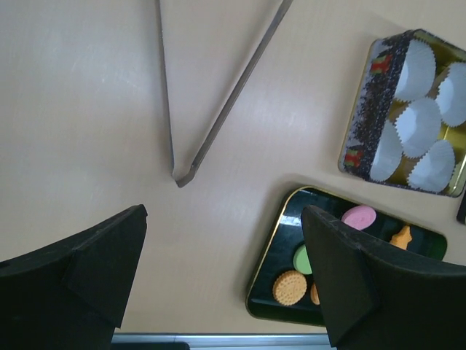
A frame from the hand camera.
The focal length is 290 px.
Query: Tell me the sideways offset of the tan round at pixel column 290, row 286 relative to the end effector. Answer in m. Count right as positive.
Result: 0.078
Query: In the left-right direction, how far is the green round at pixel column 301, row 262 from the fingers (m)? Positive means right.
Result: 0.093
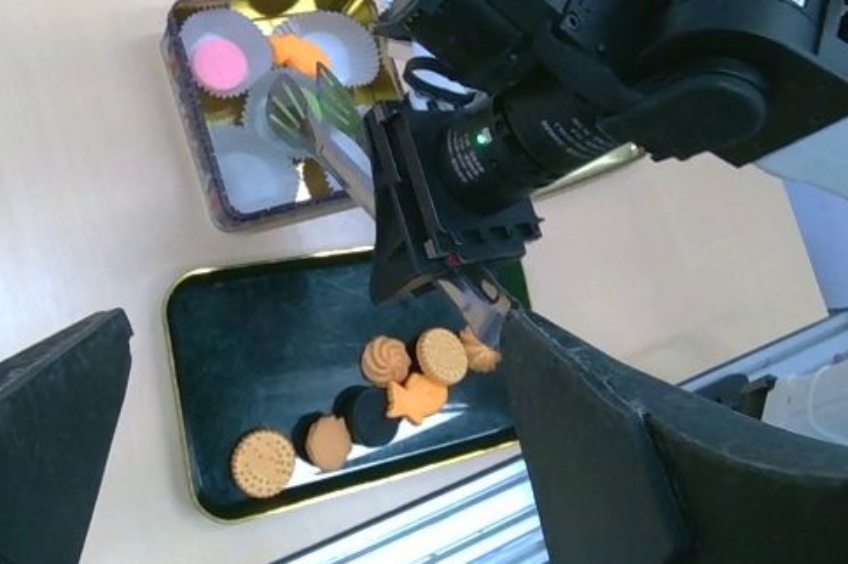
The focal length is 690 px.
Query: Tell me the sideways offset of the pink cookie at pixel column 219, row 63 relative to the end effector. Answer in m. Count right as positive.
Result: -0.090
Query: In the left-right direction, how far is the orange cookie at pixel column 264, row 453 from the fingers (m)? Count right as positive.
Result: -0.051
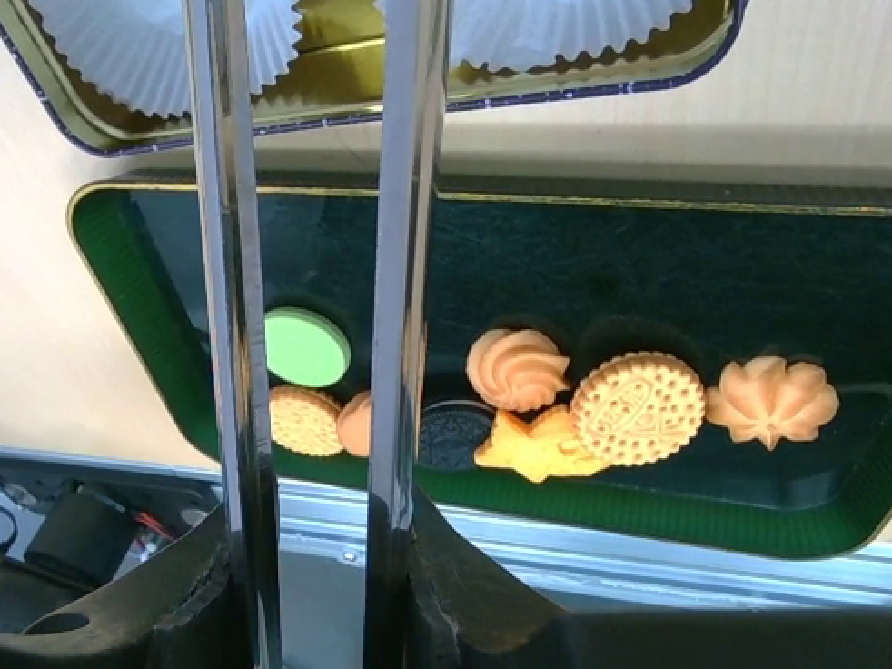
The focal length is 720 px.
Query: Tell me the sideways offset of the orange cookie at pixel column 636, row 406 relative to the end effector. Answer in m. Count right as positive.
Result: 0.109
